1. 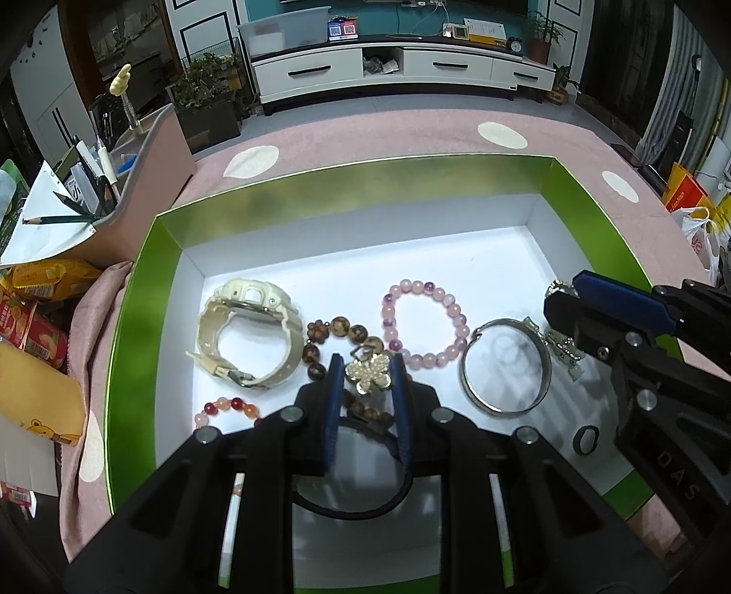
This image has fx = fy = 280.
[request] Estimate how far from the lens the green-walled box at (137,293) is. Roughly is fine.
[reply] About 12 cm.
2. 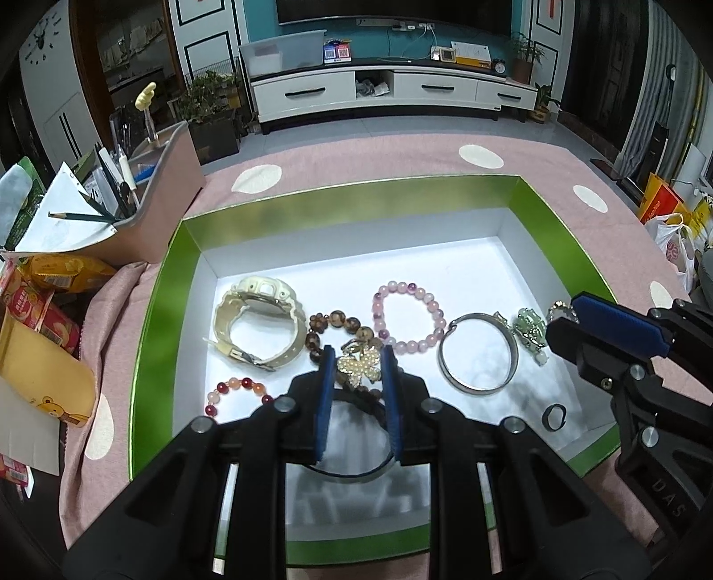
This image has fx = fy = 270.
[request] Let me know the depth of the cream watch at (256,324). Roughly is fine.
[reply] Maybe 20 cm.
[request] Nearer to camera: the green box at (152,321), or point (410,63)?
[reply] Pretty sure it's the green box at (152,321).
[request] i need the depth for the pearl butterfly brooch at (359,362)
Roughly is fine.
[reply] I'd say 12 cm.
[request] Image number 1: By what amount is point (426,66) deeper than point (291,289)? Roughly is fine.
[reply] 107 cm farther.
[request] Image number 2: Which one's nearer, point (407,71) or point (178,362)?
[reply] point (178,362)
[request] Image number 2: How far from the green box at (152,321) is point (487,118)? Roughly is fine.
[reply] ~225 cm
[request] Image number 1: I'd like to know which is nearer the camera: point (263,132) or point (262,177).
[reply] Closer: point (262,177)
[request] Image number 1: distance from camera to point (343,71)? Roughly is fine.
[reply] Around 123 cm.
